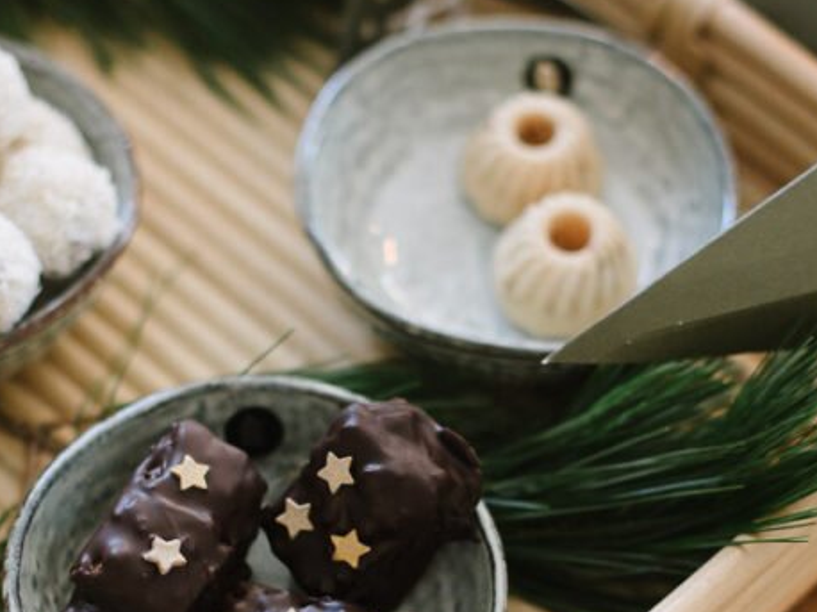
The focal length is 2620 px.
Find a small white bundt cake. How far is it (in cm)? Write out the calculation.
Position in the image: (564, 264)
Endpoints: (511, 322), (612, 216)
Apparent span = √((612 − 511)² + (322 − 216)²) = 146 px
Actual span ≈ 3.9 cm
Depth = focal length × actual span ÷ apparent span = 2620 × 3.9 ÷ 146 = 70.0 cm
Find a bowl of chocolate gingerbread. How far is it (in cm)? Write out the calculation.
Position in the image: (259, 591)
Endpoints: (6, 603), (503, 577)
Apparent span = √((503 − 6)² + (603 − 577)²) = 498 px
Actual span ≈ 11.8 cm
Depth = focal length × actual span ÷ apparent span = 2620 × 11.8 ÷ 498 = 62.1 cm
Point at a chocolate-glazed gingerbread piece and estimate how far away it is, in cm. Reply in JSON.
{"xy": [166, 552], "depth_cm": 61.1}
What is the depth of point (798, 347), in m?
0.667
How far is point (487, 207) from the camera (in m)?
0.732
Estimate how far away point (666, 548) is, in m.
0.653
